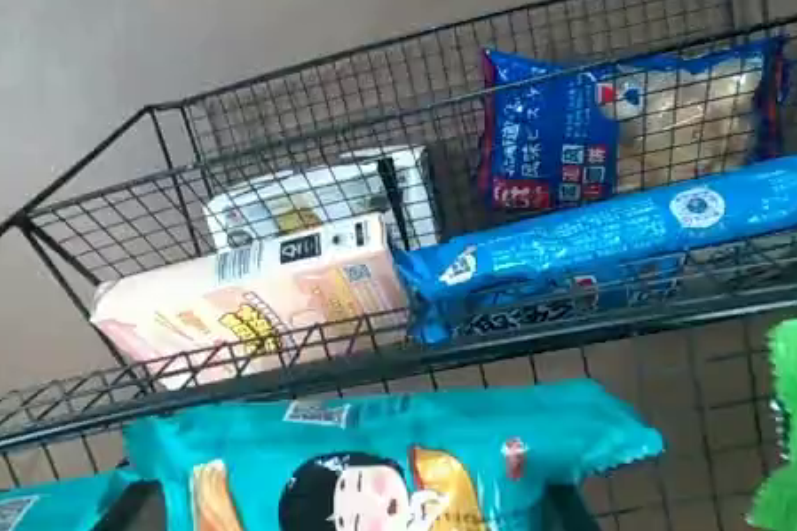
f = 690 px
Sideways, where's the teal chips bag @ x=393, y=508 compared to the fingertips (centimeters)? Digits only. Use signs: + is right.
0.8
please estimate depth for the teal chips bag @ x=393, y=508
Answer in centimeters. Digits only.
14.3
